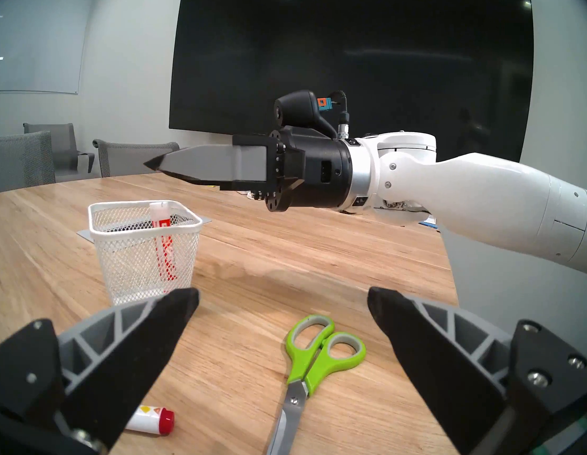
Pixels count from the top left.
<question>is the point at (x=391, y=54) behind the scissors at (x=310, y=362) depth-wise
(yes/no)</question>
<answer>yes</answer>
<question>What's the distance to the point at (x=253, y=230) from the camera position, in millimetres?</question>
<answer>I'd say 568 millimetres.</answer>
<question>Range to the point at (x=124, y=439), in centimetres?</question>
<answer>Its depth is about 13.6 centimetres.</answer>
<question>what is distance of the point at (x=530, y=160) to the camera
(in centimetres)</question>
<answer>The point at (x=530, y=160) sits about 84.0 centimetres away.</answer>
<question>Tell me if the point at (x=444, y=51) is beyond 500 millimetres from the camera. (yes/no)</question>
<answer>yes</answer>
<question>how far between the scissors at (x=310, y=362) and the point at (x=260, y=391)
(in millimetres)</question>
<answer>~52 millimetres</answer>
